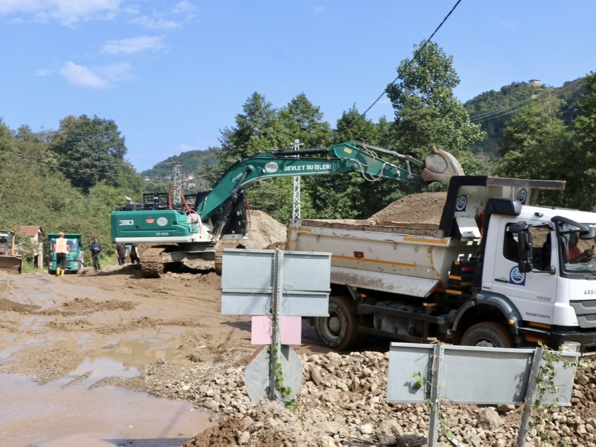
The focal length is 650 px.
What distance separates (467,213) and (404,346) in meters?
4.81

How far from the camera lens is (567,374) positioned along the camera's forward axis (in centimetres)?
551

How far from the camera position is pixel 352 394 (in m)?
7.90

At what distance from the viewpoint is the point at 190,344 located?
11439mm

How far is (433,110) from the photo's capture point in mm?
30949

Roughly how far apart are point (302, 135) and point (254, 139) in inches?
237

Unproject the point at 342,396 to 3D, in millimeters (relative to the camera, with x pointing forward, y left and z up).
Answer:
(7825, -535, -2091)

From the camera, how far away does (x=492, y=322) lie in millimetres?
8583

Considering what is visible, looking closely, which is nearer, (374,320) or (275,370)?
(275,370)

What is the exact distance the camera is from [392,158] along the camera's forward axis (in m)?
15.7

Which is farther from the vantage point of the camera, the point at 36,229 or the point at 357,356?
the point at 36,229

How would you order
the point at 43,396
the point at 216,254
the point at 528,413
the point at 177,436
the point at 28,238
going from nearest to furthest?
the point at 528,413
the point at 177,436
the point at 43,396
the point at 216,254
the point at 28,238

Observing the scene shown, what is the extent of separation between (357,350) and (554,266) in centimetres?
392

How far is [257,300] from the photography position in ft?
19.4

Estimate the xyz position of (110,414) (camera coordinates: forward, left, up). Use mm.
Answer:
(7429, 2173, -2216)

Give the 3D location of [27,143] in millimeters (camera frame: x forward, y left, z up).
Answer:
(60669, 25792, 7594)

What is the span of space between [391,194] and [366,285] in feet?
76.6

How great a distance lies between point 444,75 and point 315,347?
25.1 meters

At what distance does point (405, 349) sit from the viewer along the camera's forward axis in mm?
5063

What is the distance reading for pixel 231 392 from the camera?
7939 millimetres

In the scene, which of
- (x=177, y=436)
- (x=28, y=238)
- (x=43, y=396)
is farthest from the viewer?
(x=28, y=238)

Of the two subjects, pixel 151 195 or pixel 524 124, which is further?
pixel 524 124

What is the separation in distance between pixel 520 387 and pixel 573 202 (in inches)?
713
